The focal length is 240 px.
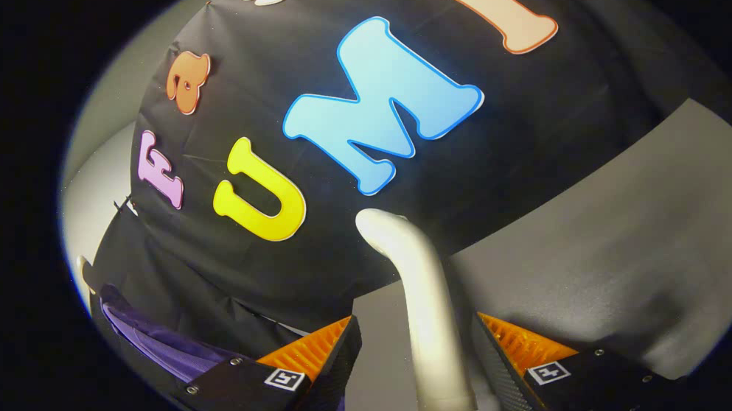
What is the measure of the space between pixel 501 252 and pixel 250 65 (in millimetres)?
632

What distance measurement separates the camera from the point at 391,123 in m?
0.467

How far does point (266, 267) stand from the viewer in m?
0.733

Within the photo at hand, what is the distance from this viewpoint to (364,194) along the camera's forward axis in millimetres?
577

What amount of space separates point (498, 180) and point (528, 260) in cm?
38.1

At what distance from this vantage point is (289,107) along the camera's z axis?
0.479m

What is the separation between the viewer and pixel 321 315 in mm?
765

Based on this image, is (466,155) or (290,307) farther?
(290,307)

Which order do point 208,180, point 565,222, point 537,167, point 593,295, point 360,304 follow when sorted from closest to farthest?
point 593,295 → point 565,222 → point 360,304 → point 537,167 → point 208,180

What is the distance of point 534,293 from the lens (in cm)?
14.8

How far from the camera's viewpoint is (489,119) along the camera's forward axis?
1.367 ft

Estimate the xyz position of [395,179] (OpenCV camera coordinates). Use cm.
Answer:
(6.5, -6.8, 54.3)

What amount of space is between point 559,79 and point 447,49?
252mm

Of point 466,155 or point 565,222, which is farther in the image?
point 466,155

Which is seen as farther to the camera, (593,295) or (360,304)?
(360,304)

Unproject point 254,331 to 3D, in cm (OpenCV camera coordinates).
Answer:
(-44.9, 52.4, 72.3)

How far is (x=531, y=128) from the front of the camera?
0.402 m

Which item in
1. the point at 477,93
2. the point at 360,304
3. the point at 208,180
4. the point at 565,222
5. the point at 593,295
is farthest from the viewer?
the point at 208,180

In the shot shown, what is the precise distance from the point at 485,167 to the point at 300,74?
46.9 centimetres

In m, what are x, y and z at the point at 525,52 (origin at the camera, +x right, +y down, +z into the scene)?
(0.288, -0.359, 0.302)

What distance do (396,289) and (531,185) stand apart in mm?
443

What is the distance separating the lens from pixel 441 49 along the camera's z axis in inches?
13.78

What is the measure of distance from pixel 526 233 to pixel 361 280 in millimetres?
606
